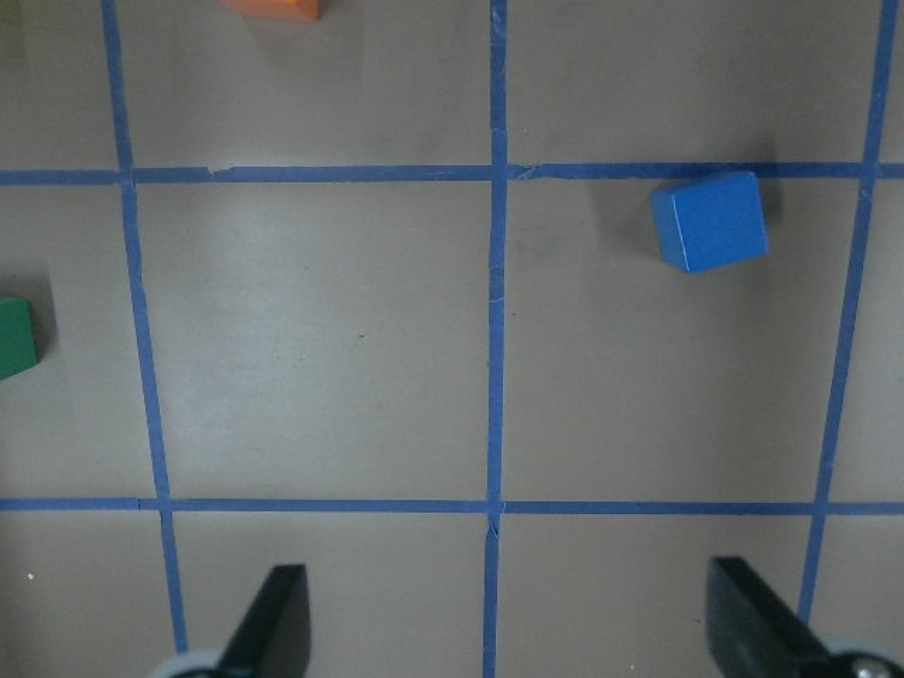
Along the gripper's pointing direction, would the block at (711, 225) lie beyond a 10 centimeters advance? Yes or no? Answer: Yes
How much should the hand move in the plane normal to the approach direction to point right at the block at (711, 225)? Answer: Right 13.5 centimeters, then up 10.2 centimeters
